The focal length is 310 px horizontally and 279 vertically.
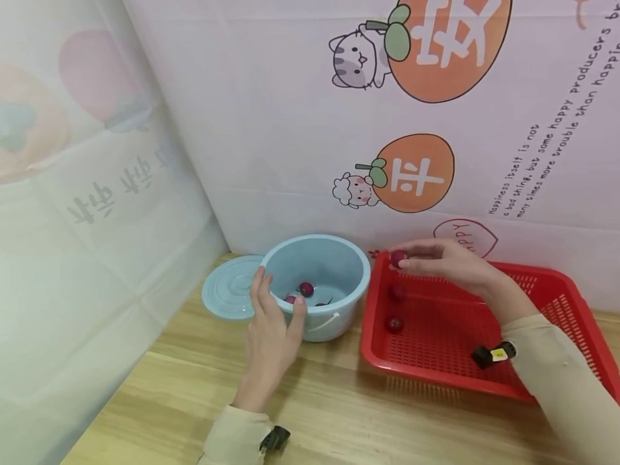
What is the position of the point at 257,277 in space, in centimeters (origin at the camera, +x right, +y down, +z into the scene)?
(-8.6, 8.3, 50.8)

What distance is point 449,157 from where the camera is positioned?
445 millimetres

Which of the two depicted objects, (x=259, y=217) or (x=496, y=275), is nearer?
(x=496, y=275)

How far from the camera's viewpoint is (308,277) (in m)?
0.667

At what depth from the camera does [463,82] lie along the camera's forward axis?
36.9cm

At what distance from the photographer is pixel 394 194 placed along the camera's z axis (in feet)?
1.717

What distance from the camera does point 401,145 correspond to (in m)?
0.456

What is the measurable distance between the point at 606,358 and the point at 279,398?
0.493 metres

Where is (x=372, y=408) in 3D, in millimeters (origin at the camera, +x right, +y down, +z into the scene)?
(99, 311, 485)

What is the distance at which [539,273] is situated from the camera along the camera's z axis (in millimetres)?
554

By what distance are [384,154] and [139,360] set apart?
60.3cm

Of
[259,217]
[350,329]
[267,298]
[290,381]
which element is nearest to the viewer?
[267,298]

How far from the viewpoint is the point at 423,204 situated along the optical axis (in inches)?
20.53

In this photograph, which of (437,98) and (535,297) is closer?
(437,98)

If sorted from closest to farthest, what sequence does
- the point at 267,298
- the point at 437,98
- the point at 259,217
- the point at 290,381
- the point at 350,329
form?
the point at 437,98
the point at 267,298
the point at 290,381
the point at 350,329
the point at 259,217

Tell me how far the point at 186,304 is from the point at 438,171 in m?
0.589

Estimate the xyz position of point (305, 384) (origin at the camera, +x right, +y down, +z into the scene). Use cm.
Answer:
(-0.7, 28.8, 52.6)

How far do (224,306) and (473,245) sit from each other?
52.0 cm

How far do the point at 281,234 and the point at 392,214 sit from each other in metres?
0.247

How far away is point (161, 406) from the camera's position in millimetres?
518

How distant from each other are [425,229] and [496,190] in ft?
0.449

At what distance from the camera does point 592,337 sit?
1.477 feet

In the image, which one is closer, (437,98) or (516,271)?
(437,98)
